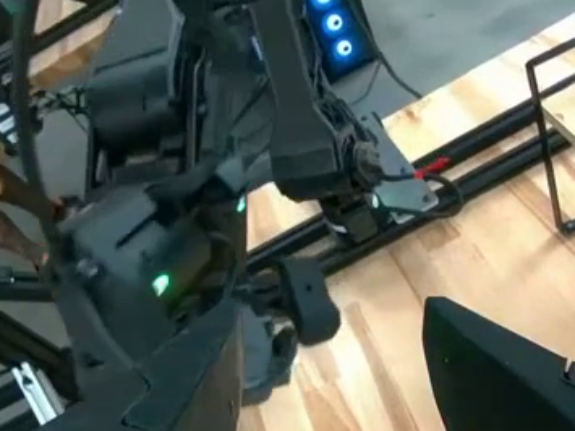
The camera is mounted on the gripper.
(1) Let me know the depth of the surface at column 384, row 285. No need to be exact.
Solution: I'd say 21 in.
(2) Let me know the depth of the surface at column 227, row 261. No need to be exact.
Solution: I'd say 12 in.
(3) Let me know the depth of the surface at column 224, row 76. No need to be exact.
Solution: I'd say 12 in.
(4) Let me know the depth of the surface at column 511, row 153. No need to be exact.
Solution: I'd say 22 in.
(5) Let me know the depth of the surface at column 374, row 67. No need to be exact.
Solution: I'd say 89 in.
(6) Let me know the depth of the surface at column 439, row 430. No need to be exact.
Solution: I'd say 17 in.
